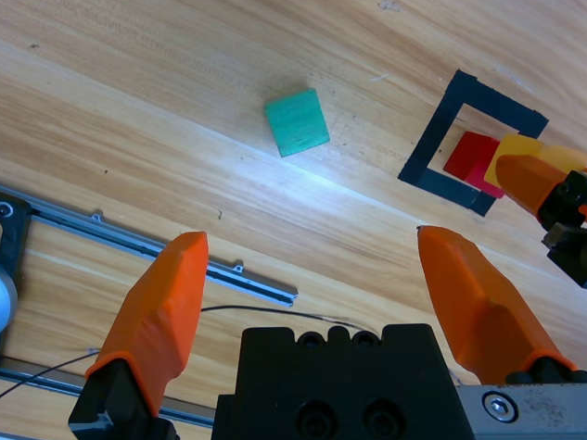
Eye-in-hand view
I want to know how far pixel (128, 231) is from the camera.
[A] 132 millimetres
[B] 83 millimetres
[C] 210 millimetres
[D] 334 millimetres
D
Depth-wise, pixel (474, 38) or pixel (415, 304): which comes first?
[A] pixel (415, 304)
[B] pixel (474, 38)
B
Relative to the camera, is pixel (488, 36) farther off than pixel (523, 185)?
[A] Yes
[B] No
A
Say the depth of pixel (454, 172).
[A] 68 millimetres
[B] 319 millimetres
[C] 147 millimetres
B
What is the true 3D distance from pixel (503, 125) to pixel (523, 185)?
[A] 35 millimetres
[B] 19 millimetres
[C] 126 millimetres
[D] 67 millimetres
C
